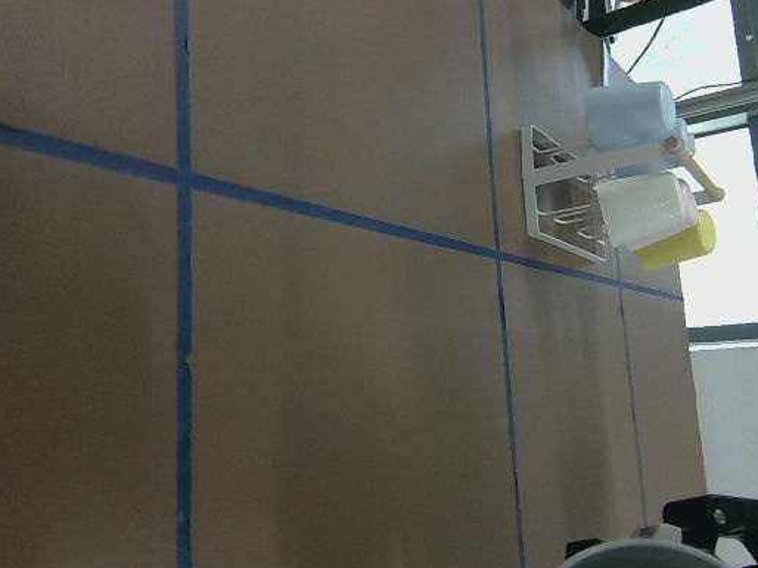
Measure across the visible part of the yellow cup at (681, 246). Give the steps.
Physical size ≈ 9.4 cm
Opposite edges: (646, 269), (712, 226)
Apparent size = √((712 − 646)² + (269 − 226)²) = 79 px
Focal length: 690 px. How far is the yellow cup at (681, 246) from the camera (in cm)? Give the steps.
Distance = focal length × physical size ÷ apparent size = 690 × 9.4 ÷ 79 = 82.1 cm
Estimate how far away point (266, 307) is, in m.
0.437
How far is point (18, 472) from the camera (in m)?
0.302
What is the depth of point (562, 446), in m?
0.789
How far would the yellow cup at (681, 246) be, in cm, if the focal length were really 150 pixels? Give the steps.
Distance = focal length × physical size ÷ apparent size = 150 × 9.4 ÷ 79 = 17.8 cm
